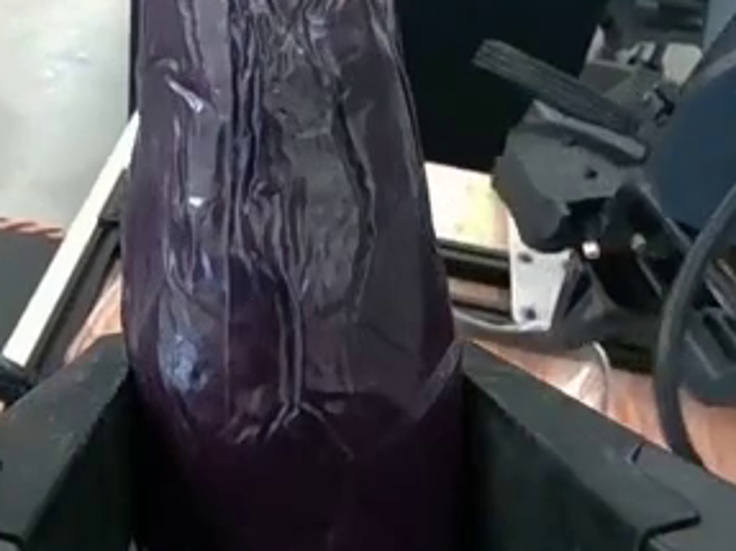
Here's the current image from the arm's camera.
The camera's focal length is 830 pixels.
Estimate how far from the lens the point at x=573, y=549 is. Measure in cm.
7.6 cm
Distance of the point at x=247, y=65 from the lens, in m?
0.085 m
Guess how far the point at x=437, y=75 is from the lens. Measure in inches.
61.8 in
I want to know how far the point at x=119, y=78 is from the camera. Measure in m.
2.152 m
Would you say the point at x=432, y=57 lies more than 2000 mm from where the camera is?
no
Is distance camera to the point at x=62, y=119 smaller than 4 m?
yes
